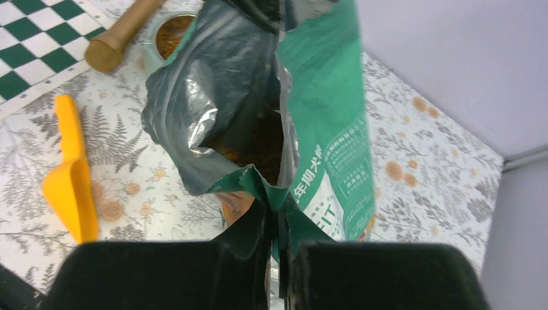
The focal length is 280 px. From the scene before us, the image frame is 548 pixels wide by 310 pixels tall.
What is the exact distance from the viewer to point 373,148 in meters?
0.563

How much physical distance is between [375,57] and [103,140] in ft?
1.937

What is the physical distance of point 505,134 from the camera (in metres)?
0.632

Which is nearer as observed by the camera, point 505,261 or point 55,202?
point 55,202

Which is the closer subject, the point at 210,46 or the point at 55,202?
the point at 210,46

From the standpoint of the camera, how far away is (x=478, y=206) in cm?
59.5

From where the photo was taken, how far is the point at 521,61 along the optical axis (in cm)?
51.4

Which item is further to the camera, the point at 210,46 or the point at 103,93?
the point at 103,93

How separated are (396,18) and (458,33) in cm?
12.1

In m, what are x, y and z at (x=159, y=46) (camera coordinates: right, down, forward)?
(-0.191, -0.184, 0.454)

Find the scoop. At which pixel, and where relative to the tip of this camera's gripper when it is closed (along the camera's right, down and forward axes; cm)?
(71, 181), offset (-24.4, 1.0, 18.1)

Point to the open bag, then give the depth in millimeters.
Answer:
(322, 97), 171 millimeters

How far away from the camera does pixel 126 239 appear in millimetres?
379

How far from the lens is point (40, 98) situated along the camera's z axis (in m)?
0.408

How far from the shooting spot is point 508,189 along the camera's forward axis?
635 mm

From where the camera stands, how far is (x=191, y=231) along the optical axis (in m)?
0.408

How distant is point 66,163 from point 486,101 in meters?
0.773

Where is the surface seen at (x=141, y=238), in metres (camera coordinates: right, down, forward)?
(-0.188, 0.111, 0.385)

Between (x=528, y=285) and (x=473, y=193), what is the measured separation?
189mm
